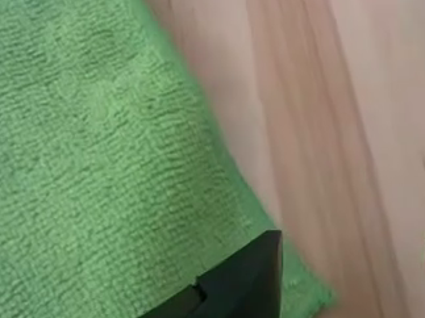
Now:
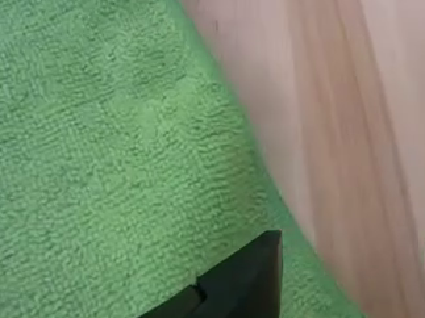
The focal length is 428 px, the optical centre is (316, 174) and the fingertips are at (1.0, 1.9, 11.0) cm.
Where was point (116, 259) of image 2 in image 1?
[66, 246]
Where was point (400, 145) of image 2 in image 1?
[365, 120]
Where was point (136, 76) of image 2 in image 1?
[83, 56]
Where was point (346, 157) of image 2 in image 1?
[309, 132]
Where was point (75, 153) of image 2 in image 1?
[19, 137]
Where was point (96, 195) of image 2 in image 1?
[43, 180]
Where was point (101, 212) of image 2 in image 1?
[49, 198]
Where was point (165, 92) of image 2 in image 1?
[115, 72]
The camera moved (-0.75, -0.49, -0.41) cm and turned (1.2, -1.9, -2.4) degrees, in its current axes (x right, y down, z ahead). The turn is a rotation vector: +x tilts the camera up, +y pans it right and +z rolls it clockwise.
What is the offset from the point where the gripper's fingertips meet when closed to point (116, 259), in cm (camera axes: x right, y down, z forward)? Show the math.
Match in image 1: (66, 246)
Lens distortion: small
Corrected for the turn = (66, 246) rotated by (-1.2, 1.9, 2.4) degrees = (81, 244)
Shift in x = 81 - 116 = -35 px
Pixels from centre = 81 - 316 = -235 px
Depth = (focal length * move right - pixels from centre * move ahead) / shift = (428 * (-0.75) - (-235) * (-0.41)) / (-35) = (-321 - 96.35) / (-35) = -417.35 / (-35) = 11.9 cm
Right of the camera = (x - centre x) * depth / focal length = (116 - 316) * 11.9 / 428 = -5.6 cm
Down from the camera = (y - centre y) * depth / focal length = (259 - 174) * 11.9 / 428 = 2.4 cm
Offset = (right, down, depth) - fingertips = (-5.6, 2.4, 11.9) - (1.0, 1.9, 11.0) = (-6.6, 0.5, 0.9) cm
Between the fingers? no
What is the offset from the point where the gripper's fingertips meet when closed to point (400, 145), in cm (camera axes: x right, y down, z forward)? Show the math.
Match in image 1: (365, 120)
Lens distortion: small
Corrected for the turn = (365, 120) rotated by (-1.2, 1.9, 2.4) degrees = (381, 131)
Shift in x = 381 - 400 = -19 px
Pixels from centre = 381 - 316 = 65 px
Depth = (focal length * move right - pixels from centre * move ahead) / shift = (428 * (-0.75) - 65 * (-0.41)) / (-19) = (-321 - (-26.65)) / (-19) = -294.35 / (-19) = 15.5 cm
Right of the camera = (x - centre x) * depth / focal length = (400 - 316) * 15.5 / 428 = 3.0 cm
Down from the camera = (y - centre y) * depth / focal length = (145 - 174) * 15.5 / 428 = -1.1 cm
Offset = (right, down, depth) - fingertips = (3.0, -1.1, 15.5) - (1.0, 1.9, 11.0) = (2.0, -3.0, 4.5) cm
Between the fingers? no
